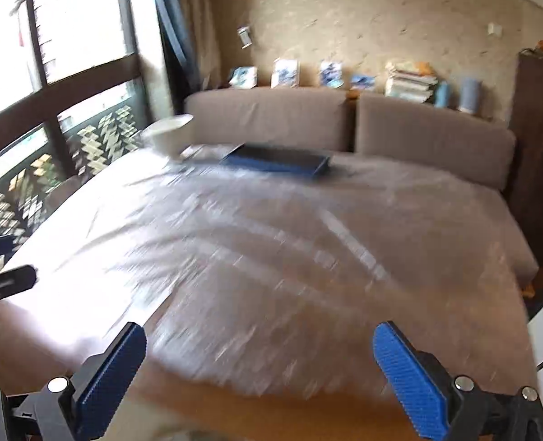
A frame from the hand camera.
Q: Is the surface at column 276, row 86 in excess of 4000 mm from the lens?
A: no
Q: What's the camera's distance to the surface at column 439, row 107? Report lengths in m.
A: 1.244 m
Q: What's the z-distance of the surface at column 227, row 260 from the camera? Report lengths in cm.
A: 28.9 cm
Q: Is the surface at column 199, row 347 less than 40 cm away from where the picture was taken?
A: yes
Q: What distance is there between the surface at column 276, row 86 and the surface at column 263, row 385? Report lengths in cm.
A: 165.0 cm
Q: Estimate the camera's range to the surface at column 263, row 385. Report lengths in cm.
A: 18.4 cm
